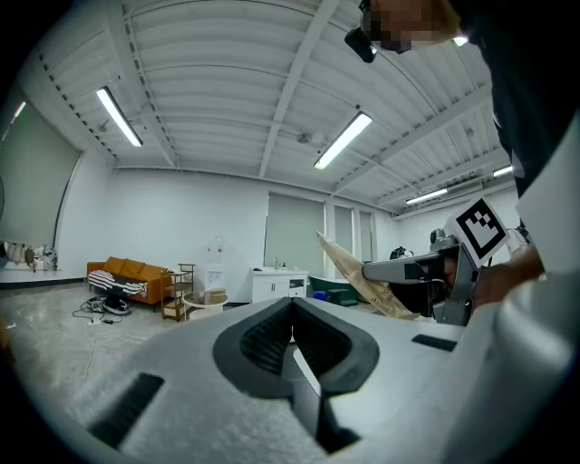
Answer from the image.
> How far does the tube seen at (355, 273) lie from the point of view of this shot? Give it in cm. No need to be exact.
20 cm
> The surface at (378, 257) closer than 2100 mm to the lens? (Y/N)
N
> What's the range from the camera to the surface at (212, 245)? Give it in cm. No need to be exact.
220 cm
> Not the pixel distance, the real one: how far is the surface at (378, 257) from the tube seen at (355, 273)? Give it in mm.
4813 mm
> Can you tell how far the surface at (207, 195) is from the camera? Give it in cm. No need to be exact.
269 cm
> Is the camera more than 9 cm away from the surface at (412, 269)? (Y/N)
Y
